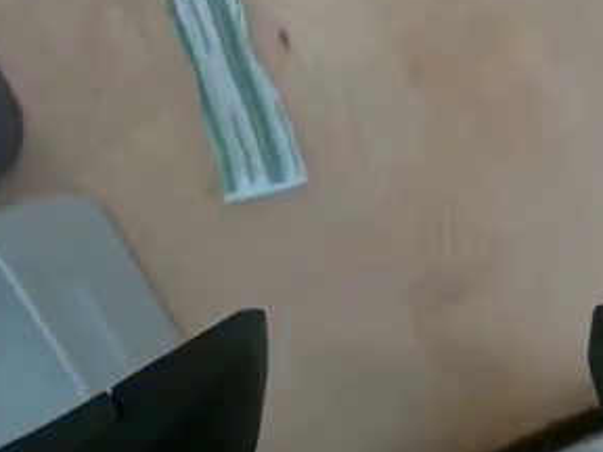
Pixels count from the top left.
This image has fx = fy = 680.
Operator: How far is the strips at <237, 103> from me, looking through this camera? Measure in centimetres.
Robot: 26.2
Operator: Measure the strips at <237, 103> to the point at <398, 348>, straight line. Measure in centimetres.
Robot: 11.7
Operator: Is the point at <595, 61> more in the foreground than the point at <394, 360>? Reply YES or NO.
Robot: YES
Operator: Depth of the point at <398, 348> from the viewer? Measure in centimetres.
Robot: 27.7
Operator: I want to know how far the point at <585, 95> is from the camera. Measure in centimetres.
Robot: 23.9
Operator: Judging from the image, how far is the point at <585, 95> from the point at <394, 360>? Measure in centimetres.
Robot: 12.9
